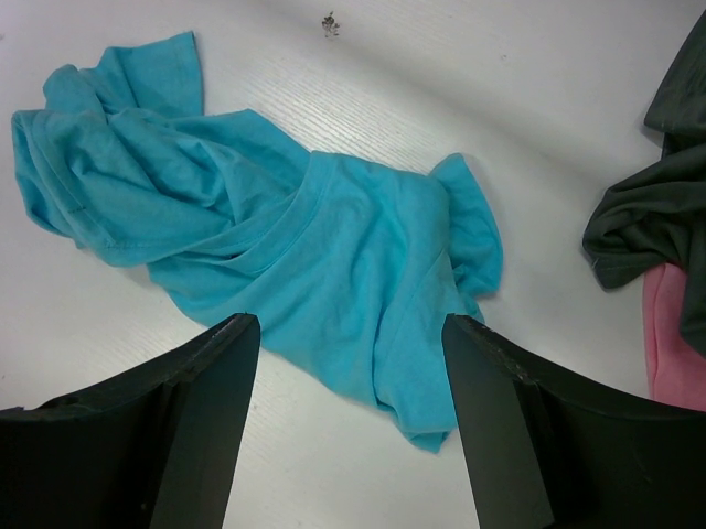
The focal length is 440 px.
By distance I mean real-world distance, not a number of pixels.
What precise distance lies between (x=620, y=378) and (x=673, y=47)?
249 mm

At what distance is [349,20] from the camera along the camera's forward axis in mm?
351

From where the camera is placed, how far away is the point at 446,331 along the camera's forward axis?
146 millimetres

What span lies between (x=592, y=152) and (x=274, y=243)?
246mm

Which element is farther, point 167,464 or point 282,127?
point 282,127

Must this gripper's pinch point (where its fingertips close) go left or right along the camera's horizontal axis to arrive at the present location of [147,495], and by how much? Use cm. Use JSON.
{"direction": "left", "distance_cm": 3.4}

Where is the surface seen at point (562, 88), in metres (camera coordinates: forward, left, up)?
(0.329, -0.163, 0.133)

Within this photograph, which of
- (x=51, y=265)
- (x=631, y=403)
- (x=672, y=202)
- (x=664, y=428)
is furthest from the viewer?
(x=51, y=265)

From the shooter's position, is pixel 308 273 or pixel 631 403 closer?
pixel 631 403

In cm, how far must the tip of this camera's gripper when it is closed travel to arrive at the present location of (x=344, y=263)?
14.5

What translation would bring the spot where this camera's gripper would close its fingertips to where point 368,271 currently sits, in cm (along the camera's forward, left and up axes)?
(14.2, -1.3, 1.5)

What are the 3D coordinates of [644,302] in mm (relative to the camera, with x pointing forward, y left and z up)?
(313, -215, -29)

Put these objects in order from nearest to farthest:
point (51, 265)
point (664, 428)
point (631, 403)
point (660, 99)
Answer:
1. point (664, 428)
2. point (631, 403)
3. point (660, 99)
4. point (51, 265)

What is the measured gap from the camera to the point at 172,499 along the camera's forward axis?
0.269 feet

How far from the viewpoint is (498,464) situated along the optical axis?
0.095 metres

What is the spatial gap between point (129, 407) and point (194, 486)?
0.035 meters

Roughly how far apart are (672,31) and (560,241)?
17.8cm

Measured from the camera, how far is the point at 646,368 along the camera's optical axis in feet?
1.024

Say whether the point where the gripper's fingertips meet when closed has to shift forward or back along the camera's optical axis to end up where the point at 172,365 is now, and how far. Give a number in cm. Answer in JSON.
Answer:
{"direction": "back", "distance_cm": 5.4}

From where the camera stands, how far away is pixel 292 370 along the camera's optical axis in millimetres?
341

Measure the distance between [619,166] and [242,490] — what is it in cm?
38.2

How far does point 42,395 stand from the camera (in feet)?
1.191

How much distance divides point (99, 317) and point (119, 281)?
3.5 centimetres

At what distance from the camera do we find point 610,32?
32.7cm

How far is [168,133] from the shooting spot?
1.023ft

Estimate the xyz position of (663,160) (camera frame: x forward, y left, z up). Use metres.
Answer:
(0.299, -0.219, 0.071)

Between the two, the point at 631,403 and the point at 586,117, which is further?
the point at 586,117
